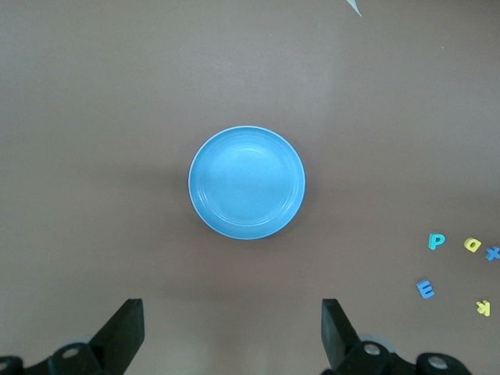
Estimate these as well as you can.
Horizontal and vertical move so the jaws point at the blue plate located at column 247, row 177 in meters? No need to be exact. Answer in a sentence.
Answer:
The offset is 0.00 m right and 0.05 m up.
Still short of the blue plate after the jaws advance 0.2 m straight ahead? (Y/N)
Answer:
Y.
